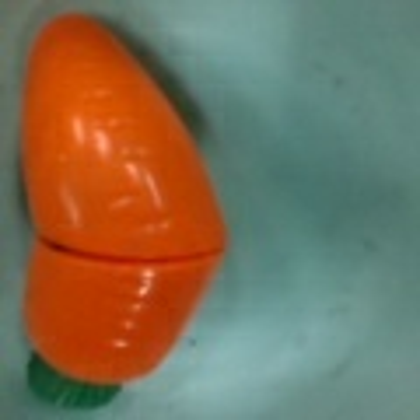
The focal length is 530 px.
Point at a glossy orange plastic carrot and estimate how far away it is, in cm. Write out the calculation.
Position in the image: (127, 218)
Edge pixels: (124, 50), (124, 379)
Apparent span = 379 - 50 = 329 px
Real span ≈ 6.0 cm
Depth = focal length · real span / apparent span = 530 · 6.0 / 329 = 9.7 cm
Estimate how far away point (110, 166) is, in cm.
8.8
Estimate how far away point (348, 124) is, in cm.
11.4
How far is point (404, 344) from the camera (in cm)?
12.3
